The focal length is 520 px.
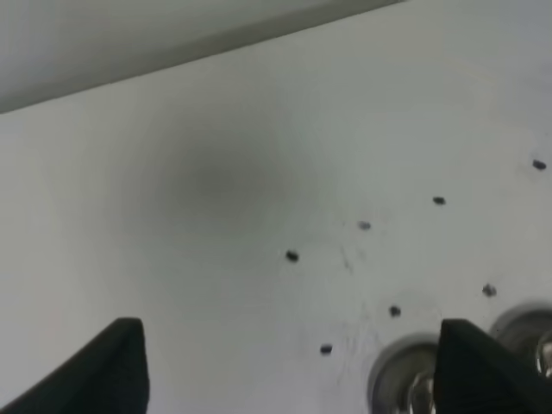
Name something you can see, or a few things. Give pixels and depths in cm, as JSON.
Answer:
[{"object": "cups", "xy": [405, 389], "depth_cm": 39.3}]

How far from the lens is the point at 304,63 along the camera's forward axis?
0.513 metres

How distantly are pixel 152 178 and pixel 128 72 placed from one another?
6.70 inches

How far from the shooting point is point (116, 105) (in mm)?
502

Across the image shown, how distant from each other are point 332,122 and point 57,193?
257 mm

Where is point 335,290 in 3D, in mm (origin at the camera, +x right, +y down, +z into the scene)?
(49, 70, 430)

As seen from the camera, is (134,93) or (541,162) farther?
(134,93)

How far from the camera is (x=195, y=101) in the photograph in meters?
0.501

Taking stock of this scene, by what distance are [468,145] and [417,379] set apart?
21.4 cm

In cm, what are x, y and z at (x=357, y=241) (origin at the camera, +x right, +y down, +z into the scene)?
(7.0, 3.1, 44.4)

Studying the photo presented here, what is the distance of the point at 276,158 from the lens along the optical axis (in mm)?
477

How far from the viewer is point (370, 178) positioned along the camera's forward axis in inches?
18.40

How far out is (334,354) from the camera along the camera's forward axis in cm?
41.3

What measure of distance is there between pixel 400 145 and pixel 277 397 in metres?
0.242

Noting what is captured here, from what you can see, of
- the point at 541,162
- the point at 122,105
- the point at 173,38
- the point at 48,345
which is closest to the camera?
the point at 48,345

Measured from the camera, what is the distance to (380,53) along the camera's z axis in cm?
51.4

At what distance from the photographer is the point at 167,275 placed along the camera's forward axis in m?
0.442
